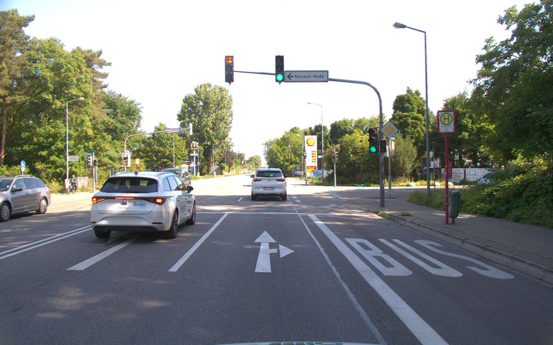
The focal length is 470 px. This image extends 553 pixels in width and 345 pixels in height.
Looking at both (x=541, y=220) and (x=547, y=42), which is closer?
(x=547, y=42)

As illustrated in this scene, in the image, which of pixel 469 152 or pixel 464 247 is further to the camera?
pixel 469 152

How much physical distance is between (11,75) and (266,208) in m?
37.3

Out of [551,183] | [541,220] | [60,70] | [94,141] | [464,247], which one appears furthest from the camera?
[94,141]

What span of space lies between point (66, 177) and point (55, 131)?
4.65 meters

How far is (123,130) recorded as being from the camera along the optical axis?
71310 millimetres

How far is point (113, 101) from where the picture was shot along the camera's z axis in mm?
73919

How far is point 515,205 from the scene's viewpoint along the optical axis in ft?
49.2

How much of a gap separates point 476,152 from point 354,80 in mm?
30455

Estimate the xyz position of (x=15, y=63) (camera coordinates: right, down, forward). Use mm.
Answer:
(-26017, -9905, 45565)

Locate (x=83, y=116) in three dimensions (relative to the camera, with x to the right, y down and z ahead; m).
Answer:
(-20.94, -5.37, 49.44)

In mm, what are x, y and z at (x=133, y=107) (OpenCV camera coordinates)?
(-23223, -9273, 73123)

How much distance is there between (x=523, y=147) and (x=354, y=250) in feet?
58.8

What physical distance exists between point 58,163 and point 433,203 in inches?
1519

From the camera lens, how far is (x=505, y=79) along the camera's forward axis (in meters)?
29.5

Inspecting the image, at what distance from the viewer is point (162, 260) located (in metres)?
7.82

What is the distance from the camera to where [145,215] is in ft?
31.0

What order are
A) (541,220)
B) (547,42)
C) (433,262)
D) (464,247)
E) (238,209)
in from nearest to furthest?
(433,262) → (547,42) → (464,247) → (541,220) → (238,209)

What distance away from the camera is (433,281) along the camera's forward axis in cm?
664

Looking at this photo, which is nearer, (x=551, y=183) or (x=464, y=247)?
(x=464, y=247)

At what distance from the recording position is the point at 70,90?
1872 inches

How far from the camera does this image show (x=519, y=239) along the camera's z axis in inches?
389

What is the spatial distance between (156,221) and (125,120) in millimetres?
67855
